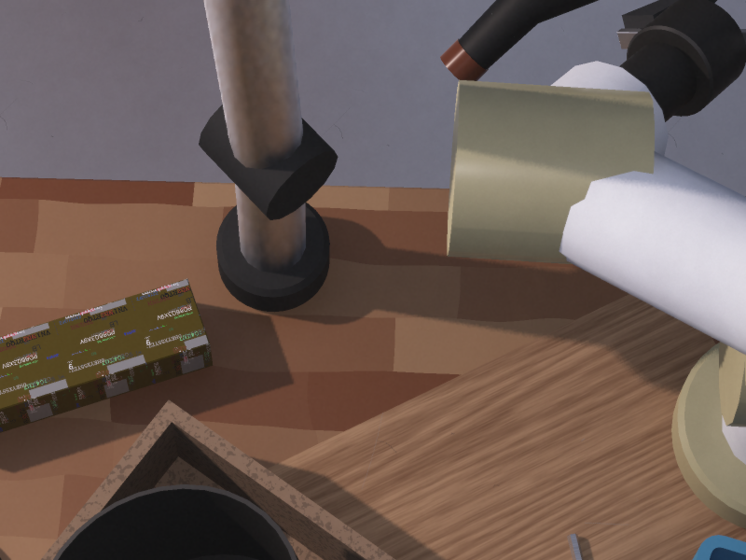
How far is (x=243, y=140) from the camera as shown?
1.336 m

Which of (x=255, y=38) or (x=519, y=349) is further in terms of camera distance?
(x=519, y=349)

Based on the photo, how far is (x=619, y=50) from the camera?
7.572 feet

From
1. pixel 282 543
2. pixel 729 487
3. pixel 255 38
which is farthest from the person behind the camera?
pixel 729 487

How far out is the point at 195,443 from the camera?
1.447 meters

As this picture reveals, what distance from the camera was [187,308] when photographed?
1.504 m

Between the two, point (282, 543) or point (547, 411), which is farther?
point (547, 411)

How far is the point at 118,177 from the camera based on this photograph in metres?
2.243

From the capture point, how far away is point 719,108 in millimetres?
2286

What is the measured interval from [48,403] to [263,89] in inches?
13.11

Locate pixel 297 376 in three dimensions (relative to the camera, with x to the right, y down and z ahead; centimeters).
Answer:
(-5.1, 6.5, 153.4)

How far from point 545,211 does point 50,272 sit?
0.418m

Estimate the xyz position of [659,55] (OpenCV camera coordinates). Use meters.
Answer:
(0.176, -0.138, 1.394)

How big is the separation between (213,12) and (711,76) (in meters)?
0.359

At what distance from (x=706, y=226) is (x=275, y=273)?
36.3 centimetres

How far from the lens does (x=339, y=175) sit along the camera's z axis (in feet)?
7.378

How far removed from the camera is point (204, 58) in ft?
7.529

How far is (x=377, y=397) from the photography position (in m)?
1.529

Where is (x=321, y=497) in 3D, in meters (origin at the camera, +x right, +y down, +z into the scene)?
(-0.034, 0.144, 1.500)

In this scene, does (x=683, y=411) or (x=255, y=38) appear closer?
(x=255, y=38)

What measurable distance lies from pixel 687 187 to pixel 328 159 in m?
0.233

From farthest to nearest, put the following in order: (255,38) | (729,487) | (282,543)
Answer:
(729,487) > (282,543) > (255,38)

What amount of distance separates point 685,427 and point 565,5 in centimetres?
29.4
